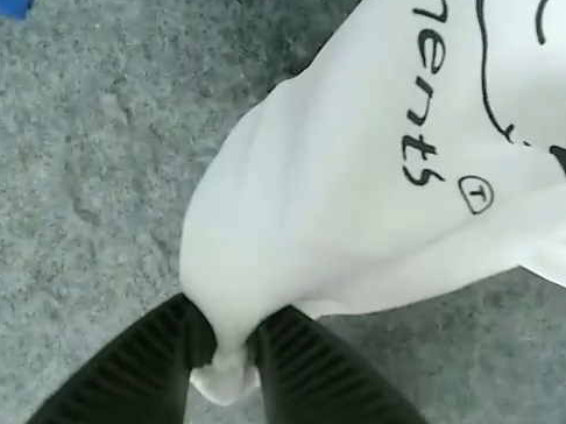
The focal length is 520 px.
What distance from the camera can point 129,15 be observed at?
0.188m

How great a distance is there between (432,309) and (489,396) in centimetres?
5.3

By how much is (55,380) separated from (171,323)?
149 mm

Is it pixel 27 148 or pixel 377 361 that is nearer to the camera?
pixel 27 148

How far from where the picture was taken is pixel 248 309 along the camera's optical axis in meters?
0.117

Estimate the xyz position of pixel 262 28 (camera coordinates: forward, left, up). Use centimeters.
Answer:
(19.2, 0.7, 6.7)

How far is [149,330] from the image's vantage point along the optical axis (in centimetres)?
11.1

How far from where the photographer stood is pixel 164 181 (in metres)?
0.207

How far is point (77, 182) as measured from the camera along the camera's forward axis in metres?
0.205

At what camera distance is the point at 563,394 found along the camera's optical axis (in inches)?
9.71

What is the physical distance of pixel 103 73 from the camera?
0.193 metres

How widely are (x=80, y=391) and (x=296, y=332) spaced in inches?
1.75

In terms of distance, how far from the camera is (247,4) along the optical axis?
0.189 meters

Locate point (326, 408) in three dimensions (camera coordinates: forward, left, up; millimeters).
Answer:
(91, -7, -34)

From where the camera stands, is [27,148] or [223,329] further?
[27,148]

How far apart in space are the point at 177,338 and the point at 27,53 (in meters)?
0.137

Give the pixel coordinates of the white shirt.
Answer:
(351,162)
